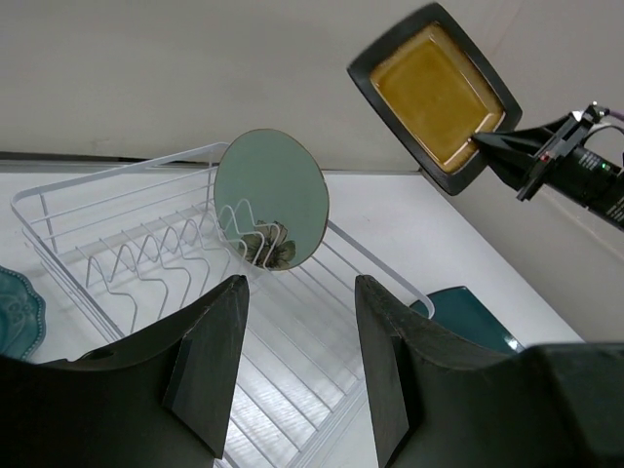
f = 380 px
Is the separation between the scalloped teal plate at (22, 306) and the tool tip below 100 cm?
yes

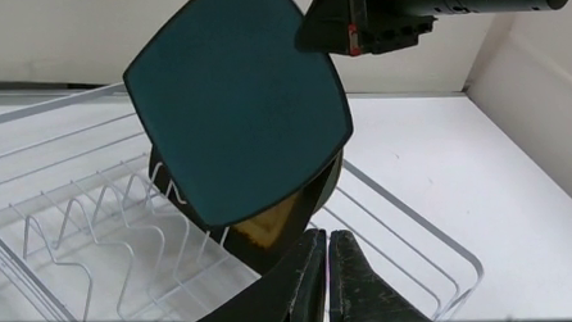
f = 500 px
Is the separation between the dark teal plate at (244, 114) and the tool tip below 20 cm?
no

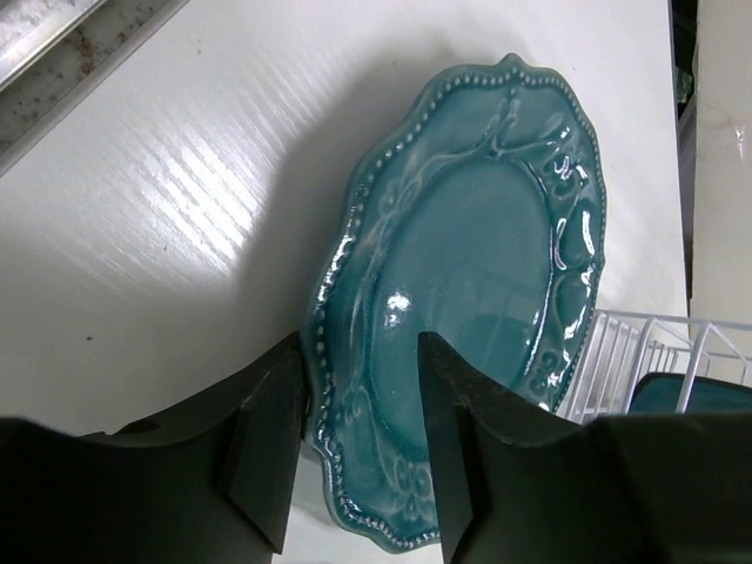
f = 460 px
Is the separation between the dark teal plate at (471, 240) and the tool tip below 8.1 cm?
yes

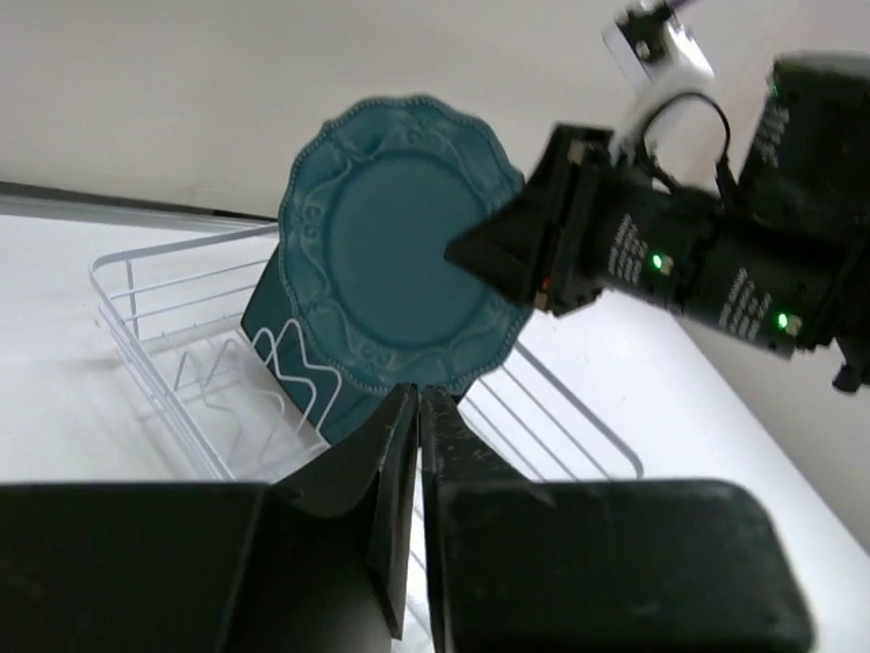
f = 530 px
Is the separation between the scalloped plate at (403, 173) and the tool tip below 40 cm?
yes

